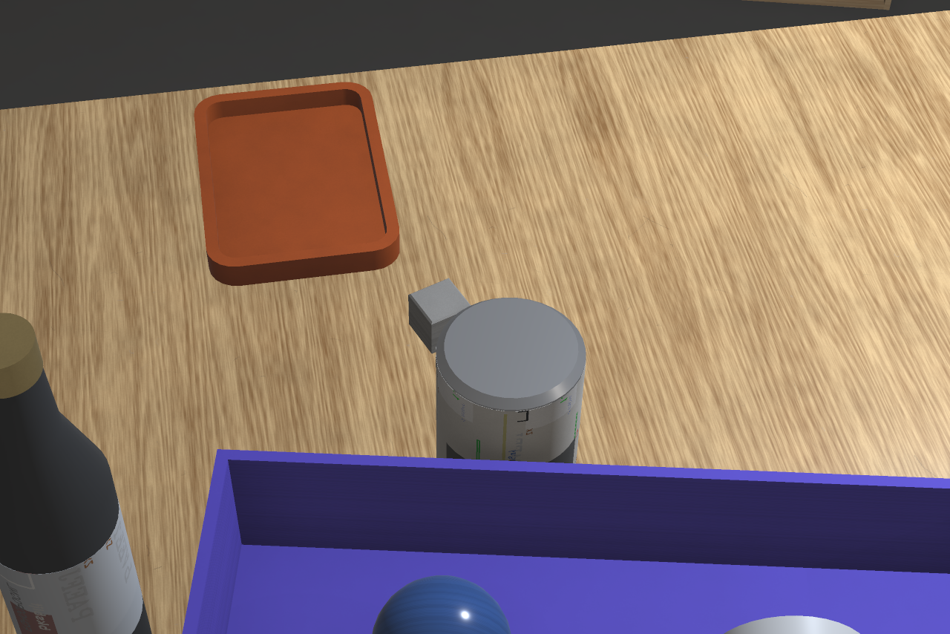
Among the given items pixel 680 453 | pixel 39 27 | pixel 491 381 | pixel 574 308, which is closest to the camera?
pixel 491 381

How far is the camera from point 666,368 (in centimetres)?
92.0

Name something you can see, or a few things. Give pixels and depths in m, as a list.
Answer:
- tray (294, 184): 1.018 m
- block (434, 310): 0.912 m

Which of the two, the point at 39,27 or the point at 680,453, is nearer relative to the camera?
the point at 680,453

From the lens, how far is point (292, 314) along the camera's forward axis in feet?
3.101

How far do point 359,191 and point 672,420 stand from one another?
0.259 metres

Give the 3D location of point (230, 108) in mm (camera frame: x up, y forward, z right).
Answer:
(138, 1057, -162)

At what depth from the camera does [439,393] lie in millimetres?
792

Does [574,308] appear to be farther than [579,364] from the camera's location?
Yes

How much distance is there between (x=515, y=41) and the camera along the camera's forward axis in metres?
2.413

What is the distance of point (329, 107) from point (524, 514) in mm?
382

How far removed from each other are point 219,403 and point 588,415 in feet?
0.682

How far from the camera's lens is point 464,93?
108.6cm

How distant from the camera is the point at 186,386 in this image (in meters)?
0.906

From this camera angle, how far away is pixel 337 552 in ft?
2.710

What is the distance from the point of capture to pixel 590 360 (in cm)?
92.4

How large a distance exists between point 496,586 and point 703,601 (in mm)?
106

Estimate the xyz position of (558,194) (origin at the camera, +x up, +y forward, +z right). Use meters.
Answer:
(0.078, 1.019, 0.053)
